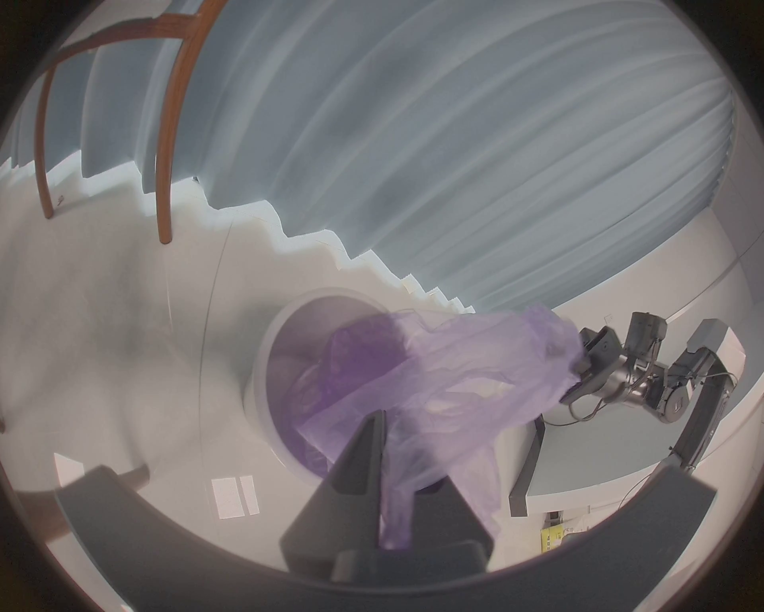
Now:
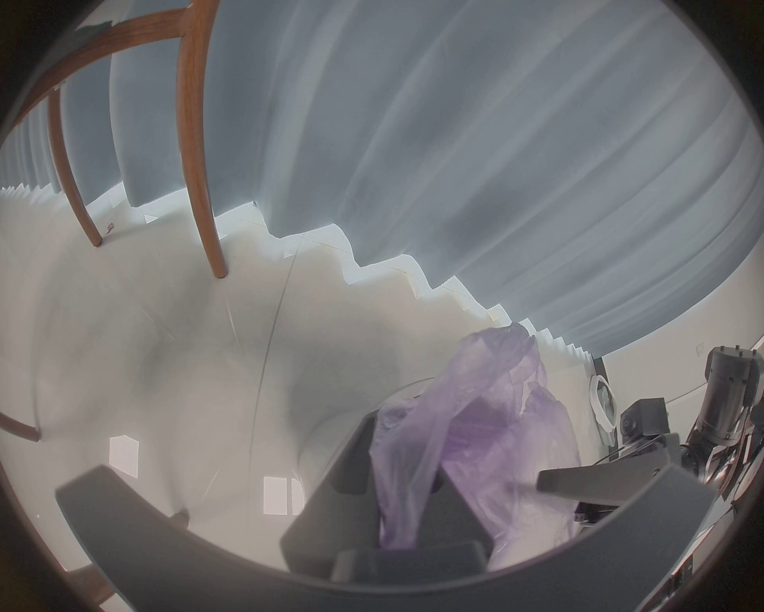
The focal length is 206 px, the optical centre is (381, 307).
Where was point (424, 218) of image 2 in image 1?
[343, 198]
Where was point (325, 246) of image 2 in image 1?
[257, 219]
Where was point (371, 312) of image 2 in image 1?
[297, 276]
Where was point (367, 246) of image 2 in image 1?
[293, 220]
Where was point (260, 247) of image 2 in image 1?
[198, 219]
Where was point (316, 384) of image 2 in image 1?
[253, 334]
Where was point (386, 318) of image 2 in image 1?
[311, 282]
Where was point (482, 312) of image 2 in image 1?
[397, 282]
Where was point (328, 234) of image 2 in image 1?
[260, 208]
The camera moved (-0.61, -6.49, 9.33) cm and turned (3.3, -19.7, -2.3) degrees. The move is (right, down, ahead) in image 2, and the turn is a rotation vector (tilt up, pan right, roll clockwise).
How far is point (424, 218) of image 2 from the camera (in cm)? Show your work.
Match in image 1: (343, 198)
Lens distortion: too large to triangulate
Depth ≈ 42.0 cm
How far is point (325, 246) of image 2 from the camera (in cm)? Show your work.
Match in image 1: (257, 219)
Lens distortion: too large to triangulate
Depth ≈ 48.8 cm
